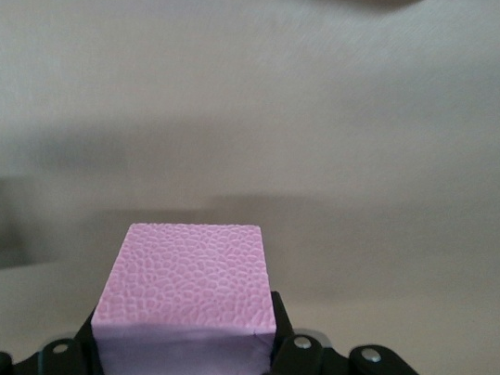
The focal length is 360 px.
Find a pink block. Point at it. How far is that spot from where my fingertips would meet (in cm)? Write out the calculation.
Where the fingertips would meet: at (192, 305), depth ≈ 16.4 cm
Pink block: at (183, 321), depth ≈ 11.5 cm
Forward = object depth - fingertip depth = 11.5 - 16.4 = -4.9 cm
Right of the fingertips ≈ 0.0 cm
Down from the fingertips ≈ -1.3 cm
Straight-line distance = √(forward² + right² + down²) = √((-4.9)² + 0.0² + (-1.3)²) = 5.1 cm
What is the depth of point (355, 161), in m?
0.213
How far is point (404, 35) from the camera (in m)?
0.194
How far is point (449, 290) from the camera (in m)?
0.235
